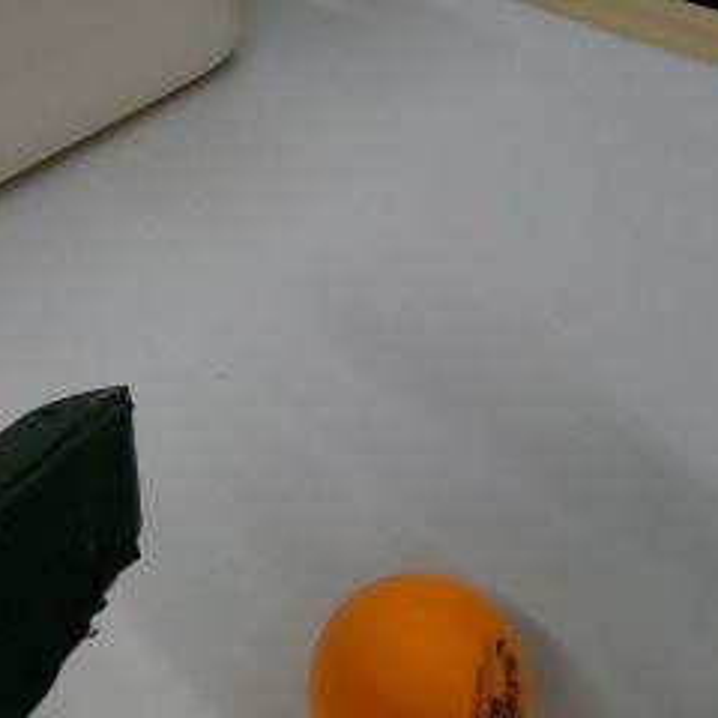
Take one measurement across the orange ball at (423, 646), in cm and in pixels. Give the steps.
Physical size ~ 3.6 cm
Endpoints: (315, 646), (519, 646)
Apparent size = 519 - 315 = 204 px
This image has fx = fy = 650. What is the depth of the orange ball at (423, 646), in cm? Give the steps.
Distance from the camera = focal length * physical size / apparent size = 650 * 3.6 / 204 = 11.5 cm
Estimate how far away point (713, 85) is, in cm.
26.2
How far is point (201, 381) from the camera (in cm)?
18.8
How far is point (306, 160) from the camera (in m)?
0.25
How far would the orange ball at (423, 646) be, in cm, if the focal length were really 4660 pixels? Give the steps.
Distance from the camera = focal length * physical size / apparent size = 4660 * 3.6 / 204 = 82.2 cm
